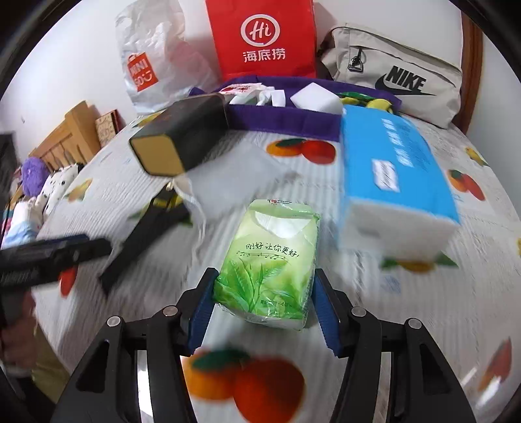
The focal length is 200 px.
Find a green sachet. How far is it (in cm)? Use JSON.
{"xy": [264, 279], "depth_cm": 10.4}
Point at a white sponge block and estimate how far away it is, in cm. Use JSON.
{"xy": [313, 97], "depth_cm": 23.8}
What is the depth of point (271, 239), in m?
0.12
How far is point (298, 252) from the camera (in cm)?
11.3
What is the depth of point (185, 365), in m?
0.10
